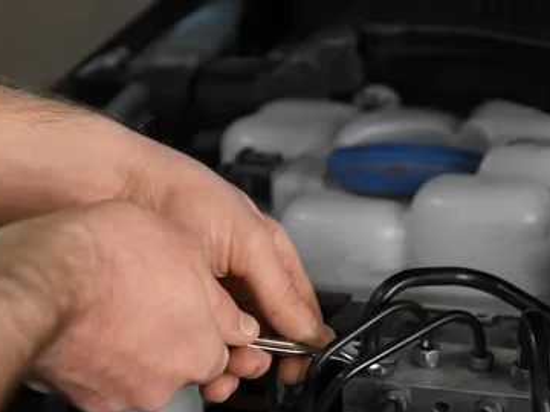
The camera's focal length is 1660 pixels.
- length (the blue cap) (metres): 0.12
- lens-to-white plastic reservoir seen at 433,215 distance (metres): 1.22
